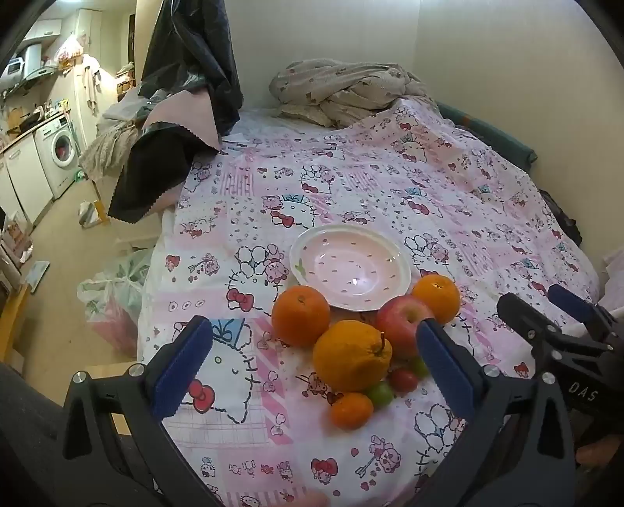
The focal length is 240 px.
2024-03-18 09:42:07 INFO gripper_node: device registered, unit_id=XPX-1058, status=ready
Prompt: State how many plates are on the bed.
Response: One plate

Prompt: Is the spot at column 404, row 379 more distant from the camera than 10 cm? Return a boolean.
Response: true

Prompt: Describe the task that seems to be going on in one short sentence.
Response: A gripper seems to be about to pick up fruit, perhaps to put it on the plate.

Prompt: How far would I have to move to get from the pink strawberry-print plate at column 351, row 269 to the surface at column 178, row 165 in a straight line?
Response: ~45 cm

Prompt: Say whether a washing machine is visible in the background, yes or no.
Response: Yes, there is.

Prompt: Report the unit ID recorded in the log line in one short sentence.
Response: The unit ID is XPX-1058.

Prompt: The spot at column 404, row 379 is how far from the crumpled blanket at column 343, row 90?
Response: ~115 cm

